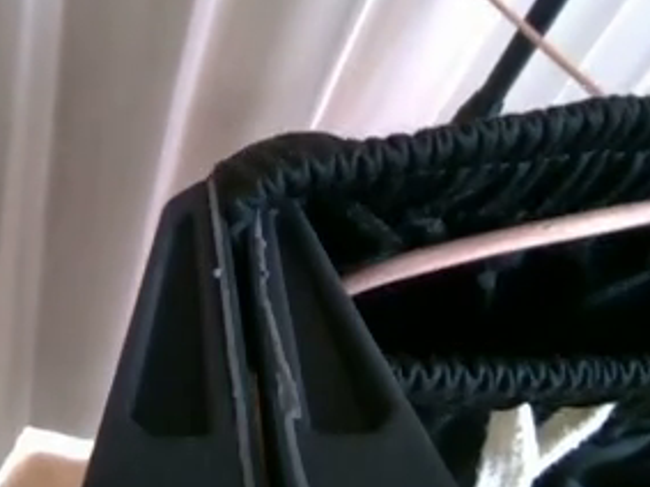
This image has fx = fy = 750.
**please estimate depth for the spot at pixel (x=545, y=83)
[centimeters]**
That's 94.2 cm.

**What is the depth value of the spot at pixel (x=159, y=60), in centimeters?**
Approximately 63.8 cm.

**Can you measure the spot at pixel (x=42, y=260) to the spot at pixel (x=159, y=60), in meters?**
Around 0.280 m.

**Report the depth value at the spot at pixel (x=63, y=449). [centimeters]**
Around 112.6 cm.

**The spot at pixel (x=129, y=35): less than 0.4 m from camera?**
No

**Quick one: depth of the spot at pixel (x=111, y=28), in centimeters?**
58.7 cm from the camera.

